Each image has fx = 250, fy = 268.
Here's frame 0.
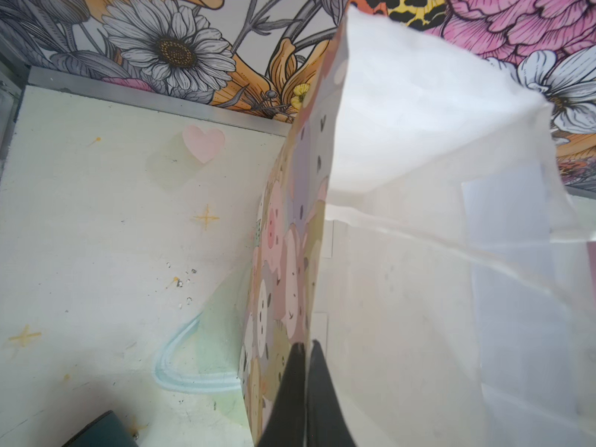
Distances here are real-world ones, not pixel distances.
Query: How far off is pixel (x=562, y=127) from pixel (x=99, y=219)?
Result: Approximately 0.645 m
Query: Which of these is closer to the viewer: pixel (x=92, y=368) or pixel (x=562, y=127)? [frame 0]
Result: Pixel (x=92, y=368)
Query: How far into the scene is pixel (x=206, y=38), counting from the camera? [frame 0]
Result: Approximately 0.264 m
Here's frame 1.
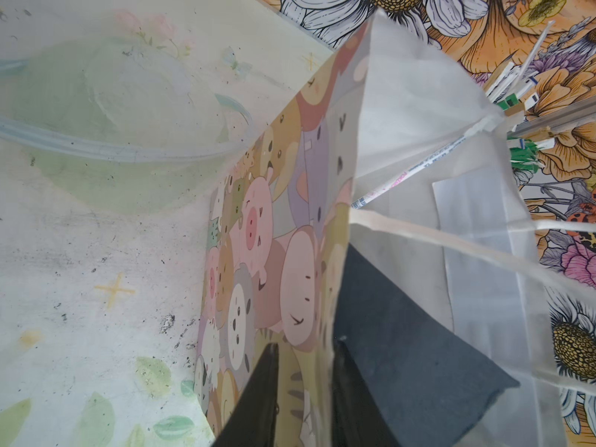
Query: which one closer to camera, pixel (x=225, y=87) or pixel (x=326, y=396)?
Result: Pixel (x=326, y=396)
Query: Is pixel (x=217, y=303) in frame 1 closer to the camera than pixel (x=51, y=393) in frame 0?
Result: Yes
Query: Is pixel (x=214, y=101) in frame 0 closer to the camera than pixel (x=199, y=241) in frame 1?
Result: No
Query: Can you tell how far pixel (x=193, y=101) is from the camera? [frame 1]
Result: Approximately 0.314 m
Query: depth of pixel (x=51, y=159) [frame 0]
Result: Approximately 0.289 m
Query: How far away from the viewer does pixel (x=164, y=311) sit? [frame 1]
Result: Approximately 0.265 m
